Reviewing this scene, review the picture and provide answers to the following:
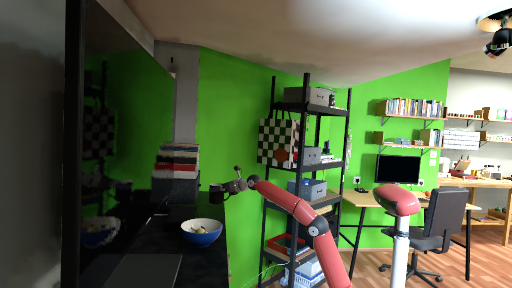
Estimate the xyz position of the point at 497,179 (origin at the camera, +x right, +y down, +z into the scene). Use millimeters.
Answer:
(3419, 503, 3859)

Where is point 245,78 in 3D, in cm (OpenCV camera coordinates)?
(-7.8, -48.8, 203.1)

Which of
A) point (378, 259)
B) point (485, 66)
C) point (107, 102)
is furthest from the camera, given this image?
point (485, 66)

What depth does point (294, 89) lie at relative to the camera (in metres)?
2.103

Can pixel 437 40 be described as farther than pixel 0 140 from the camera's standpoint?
Yes

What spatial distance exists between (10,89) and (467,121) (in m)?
5.123

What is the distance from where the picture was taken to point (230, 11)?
3.830 feet

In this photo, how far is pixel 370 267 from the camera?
2858 mm

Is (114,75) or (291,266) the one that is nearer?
(114,75)

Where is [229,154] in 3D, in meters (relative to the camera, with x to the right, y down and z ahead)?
(-0.193, 0.076, 1.983)

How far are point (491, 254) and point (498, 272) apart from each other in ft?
1.821

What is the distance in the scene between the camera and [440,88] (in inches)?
126.67

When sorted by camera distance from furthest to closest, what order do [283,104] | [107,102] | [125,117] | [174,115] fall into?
[283,104], [174,115], [125,117], [107,102]

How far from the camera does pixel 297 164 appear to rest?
1.990 m

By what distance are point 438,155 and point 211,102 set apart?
9.574 feet

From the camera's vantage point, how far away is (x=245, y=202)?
84.92 inches

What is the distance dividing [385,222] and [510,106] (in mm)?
2964

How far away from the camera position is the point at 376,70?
6.815 ft

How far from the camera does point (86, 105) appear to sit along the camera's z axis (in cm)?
45.8

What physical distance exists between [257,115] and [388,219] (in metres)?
2.218

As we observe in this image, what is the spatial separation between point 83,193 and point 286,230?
2.201 m

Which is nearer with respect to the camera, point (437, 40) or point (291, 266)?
point (437, 40)

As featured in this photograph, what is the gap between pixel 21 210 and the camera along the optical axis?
60.4 centimetres
